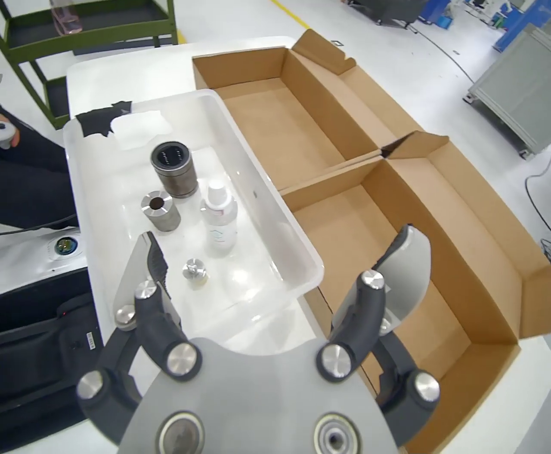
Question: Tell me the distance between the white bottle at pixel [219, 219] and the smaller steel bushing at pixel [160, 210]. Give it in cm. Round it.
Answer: 10cm.

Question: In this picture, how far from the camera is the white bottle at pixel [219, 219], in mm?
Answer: 207mm.

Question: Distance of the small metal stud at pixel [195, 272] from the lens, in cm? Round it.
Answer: 23cm.

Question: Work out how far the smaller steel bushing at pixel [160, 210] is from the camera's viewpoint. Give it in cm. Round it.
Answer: 25cm.

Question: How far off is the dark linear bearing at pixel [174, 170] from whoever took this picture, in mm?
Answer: 258mm.

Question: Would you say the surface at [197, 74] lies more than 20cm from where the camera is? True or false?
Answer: True.

